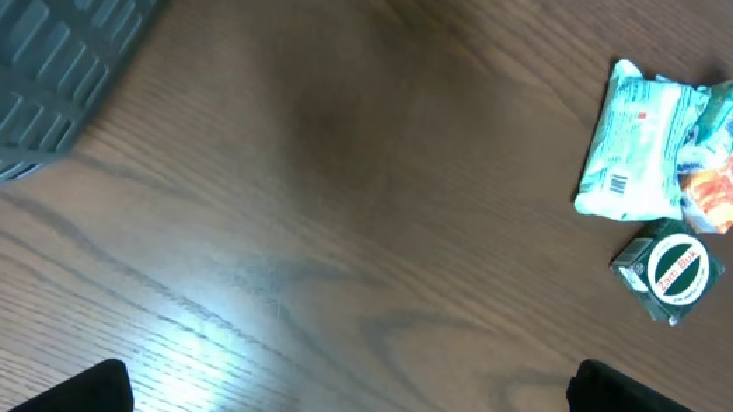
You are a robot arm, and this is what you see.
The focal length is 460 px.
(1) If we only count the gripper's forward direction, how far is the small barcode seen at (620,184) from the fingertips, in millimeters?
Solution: Roughly 252 mm.
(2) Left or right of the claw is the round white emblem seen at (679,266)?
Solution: Right.
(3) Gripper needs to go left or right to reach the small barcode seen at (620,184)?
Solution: Right.
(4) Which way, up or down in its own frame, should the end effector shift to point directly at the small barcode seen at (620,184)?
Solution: Down.
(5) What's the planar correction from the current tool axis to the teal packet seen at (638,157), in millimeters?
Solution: Right: 220 mm / down: 31 mm.
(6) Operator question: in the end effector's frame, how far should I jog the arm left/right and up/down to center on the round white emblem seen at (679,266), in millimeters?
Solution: Right: 261 mm / down: 112 mm.
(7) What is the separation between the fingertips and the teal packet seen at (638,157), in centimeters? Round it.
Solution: Roughly 34 cm.
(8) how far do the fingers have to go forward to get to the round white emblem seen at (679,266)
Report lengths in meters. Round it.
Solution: Roughly 0.23 m.
